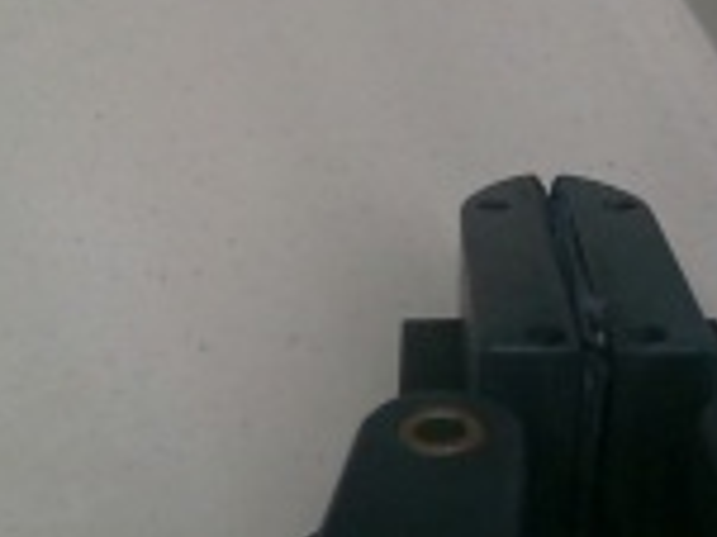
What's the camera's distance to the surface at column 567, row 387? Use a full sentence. The surface at column 567, row 387 has a depth from the camera of 0.075 metres.
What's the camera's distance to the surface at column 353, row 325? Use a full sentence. The surface at column 353, row 325 has a depth from the camera of 0.128 metres.
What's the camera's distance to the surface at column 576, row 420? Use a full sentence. The surface at column 576, row 420 has a depth from the camera of 0.075 metres.
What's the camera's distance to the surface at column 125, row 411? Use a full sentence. The surface at column 125, row 411 has a depth from the camera of 0.127 metres.
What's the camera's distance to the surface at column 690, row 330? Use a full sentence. The surface at column 690, row 330 has a depth from the camera of 0.076 metres.
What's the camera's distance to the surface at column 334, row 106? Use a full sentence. The surface at column 334, row 106 has a depth from the camera of 0.138 metres.
